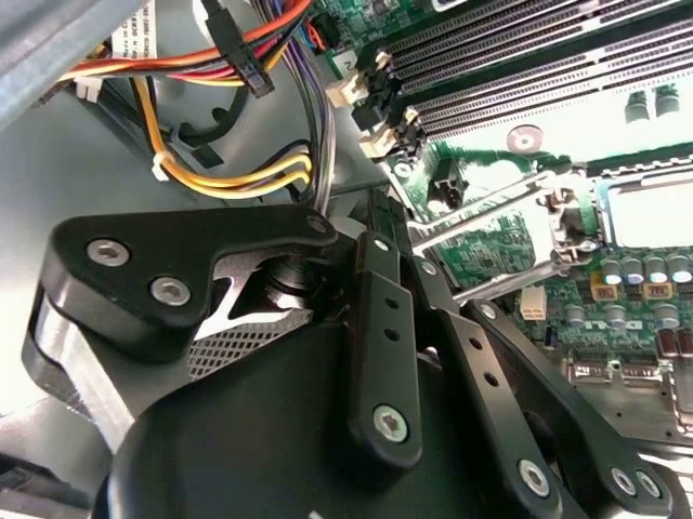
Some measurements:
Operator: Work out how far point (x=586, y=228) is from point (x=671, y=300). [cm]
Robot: ~5.9 centimetres
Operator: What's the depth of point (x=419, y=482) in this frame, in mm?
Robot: ~66 millimetres
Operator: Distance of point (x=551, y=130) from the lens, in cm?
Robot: ~13.6 centimetres
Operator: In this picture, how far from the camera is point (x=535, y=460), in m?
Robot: ~0.071 metres
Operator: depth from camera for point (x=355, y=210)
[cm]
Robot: ~15.6 centimetres
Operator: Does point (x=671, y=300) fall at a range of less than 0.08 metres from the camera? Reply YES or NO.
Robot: NO
